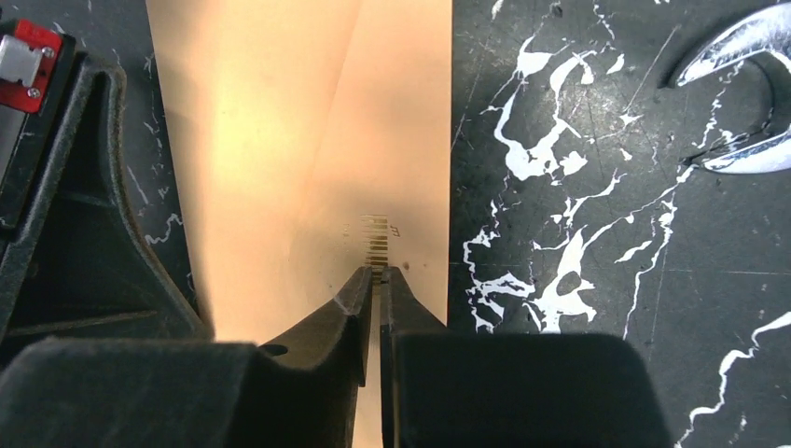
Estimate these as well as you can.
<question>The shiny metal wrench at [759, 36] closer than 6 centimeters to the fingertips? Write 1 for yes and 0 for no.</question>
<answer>0</answer>
